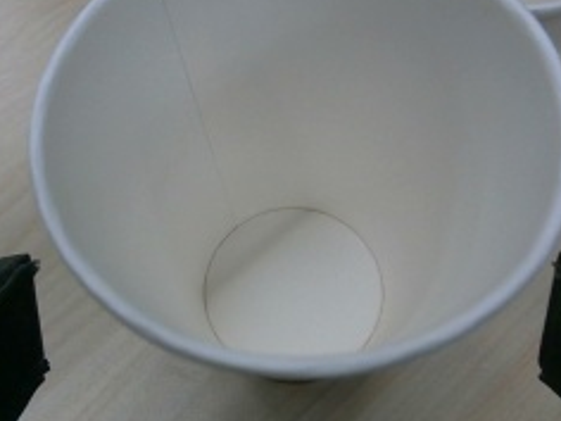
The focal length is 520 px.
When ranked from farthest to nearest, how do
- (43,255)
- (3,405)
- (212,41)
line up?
(43,255), (212,41), (3,405)

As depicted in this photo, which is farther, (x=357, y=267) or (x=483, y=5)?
(x=357, y=267)

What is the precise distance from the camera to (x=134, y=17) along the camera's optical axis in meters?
0.11

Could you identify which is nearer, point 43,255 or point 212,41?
point 212,41

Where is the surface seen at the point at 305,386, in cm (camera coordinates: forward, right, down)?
(16.8, 0.8, 5.8)

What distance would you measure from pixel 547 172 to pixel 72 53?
0.288 ft

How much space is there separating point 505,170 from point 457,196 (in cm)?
1.4

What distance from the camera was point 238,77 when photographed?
0.445 ft

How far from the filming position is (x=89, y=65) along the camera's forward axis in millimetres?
101

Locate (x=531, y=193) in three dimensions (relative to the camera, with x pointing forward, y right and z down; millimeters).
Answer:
(86, 41, -3)

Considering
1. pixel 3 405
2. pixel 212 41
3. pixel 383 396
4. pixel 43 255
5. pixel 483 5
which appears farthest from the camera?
pixel 43 255

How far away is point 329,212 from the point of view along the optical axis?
7.53 inches

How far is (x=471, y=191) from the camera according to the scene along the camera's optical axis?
4.08 inches

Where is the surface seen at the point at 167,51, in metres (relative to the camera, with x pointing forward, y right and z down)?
(0.119, -0.026, -0.037)

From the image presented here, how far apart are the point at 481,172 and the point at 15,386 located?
0.299 ft

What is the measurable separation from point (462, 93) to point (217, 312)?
108 mm

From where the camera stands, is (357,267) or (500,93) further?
(357,267)

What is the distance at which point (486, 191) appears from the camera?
0.318 ft

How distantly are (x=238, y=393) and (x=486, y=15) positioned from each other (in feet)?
0.42

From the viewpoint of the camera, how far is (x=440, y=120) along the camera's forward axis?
0.12 metres

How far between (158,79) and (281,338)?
97mm

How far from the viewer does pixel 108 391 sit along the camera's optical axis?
16.8cm

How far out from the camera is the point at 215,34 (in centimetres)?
12.4
